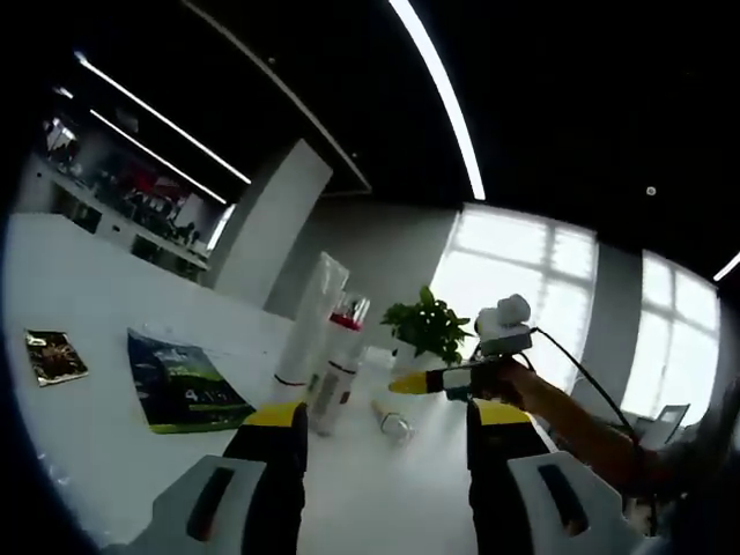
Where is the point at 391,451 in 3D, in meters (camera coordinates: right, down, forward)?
(0.012, 0.196, 0.253)

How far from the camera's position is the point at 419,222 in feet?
9.114

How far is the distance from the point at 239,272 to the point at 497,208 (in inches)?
114.71

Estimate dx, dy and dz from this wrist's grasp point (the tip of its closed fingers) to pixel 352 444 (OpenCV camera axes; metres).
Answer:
(-0.030, 0.122, 0.110)

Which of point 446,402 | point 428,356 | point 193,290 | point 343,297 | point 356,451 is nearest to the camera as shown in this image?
point 356,451

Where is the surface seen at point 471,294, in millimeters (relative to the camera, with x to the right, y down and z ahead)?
(888, 33, 2320)

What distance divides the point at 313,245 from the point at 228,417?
3.200 m

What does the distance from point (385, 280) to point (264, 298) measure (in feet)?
4.463

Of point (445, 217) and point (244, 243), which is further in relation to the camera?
point (445, 217)

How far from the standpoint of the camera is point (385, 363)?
1.072m

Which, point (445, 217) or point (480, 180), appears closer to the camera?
point (480, 180)

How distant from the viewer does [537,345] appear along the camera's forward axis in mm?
1919

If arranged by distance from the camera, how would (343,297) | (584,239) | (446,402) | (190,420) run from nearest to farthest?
(190,420) → (343,297) → (446,402) → (584,239)

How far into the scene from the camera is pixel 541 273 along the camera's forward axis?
83.07 inches

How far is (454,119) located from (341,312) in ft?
6.246

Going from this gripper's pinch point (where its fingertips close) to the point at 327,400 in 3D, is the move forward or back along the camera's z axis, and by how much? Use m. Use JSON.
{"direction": "forward", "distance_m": 0.104}

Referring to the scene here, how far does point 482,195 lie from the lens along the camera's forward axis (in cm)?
231.3

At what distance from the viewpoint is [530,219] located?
2.340 meters

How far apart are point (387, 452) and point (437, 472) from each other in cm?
6.6

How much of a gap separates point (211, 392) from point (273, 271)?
8.423ft

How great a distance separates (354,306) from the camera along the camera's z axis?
1.070ft

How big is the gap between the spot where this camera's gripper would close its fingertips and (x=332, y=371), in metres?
0.123

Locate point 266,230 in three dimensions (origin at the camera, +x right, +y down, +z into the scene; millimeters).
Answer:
(-1216, -637, 2336)

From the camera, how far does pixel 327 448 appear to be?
0.679 ft

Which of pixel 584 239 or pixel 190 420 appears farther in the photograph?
pixel 584 239

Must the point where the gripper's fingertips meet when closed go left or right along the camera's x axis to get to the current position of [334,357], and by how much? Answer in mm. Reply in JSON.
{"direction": "left", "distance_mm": 45}

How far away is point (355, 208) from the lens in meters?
3.193
